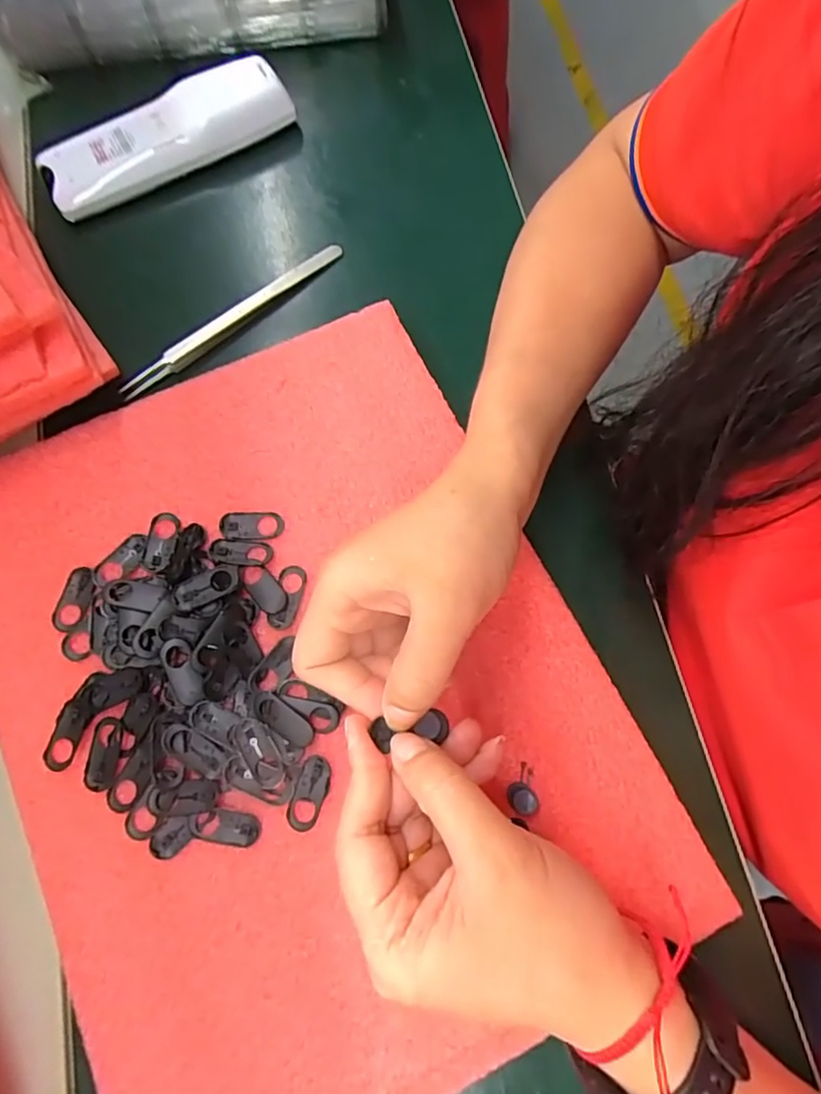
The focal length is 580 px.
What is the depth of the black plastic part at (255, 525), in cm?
29.4
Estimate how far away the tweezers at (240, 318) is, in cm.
33.9
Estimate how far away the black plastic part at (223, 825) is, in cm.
25.4
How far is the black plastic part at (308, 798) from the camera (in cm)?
25.8
